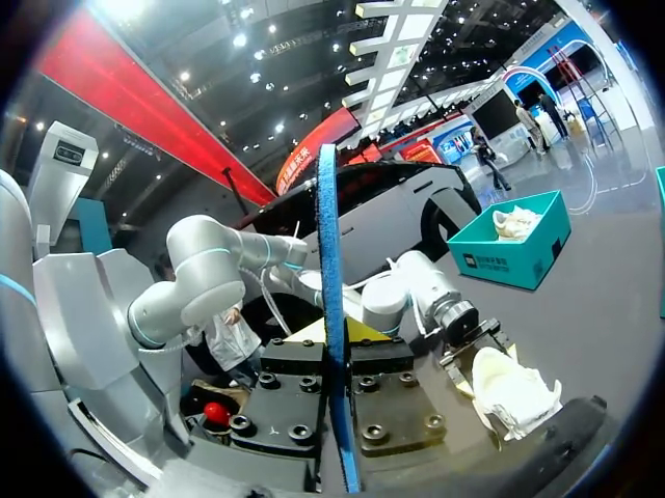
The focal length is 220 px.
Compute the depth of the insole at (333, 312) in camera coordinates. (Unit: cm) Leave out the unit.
8.7
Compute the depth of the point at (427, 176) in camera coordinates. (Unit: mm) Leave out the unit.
2729
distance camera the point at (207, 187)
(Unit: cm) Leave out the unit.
559.7
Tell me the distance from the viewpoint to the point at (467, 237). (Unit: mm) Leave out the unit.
732
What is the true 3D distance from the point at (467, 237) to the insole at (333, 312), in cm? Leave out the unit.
81.3
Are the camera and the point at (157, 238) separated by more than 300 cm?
Yes.
